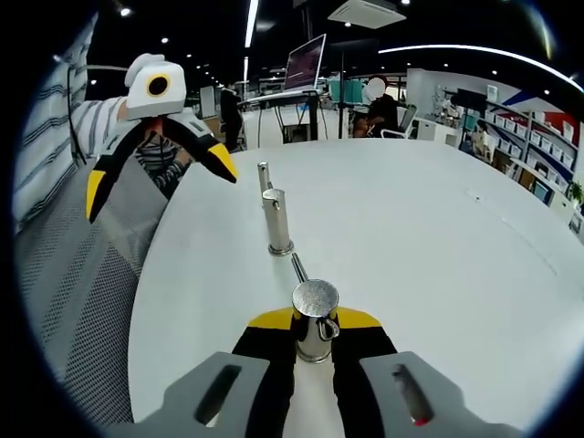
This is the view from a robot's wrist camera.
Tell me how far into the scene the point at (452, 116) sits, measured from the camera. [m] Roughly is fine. 2.87 m
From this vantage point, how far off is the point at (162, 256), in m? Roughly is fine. 0.19 m
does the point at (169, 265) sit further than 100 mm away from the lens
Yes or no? yes
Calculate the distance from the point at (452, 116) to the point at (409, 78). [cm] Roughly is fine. 209 cm
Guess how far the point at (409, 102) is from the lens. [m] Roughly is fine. 4.16 m
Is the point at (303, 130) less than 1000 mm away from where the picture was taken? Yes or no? no
